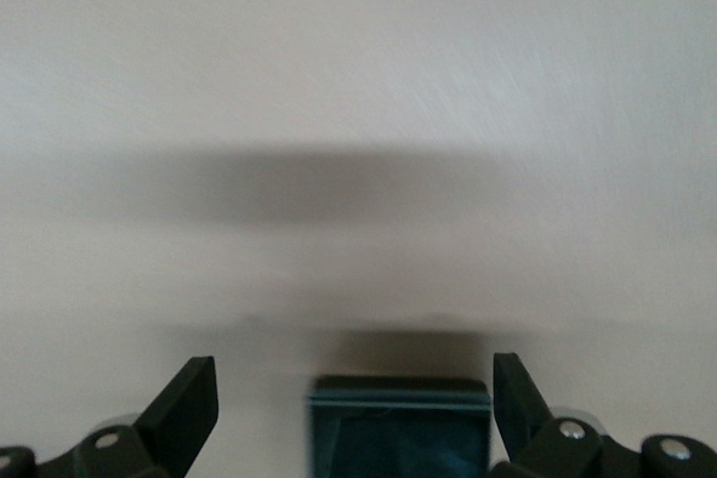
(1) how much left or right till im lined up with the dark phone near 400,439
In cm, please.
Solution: 1.7 cm to the right
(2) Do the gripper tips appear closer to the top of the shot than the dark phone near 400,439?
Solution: yes
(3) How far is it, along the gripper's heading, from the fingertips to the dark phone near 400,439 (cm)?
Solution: 1.5 cm
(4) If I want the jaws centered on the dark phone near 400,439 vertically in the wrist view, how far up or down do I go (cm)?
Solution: 4.0 cm down
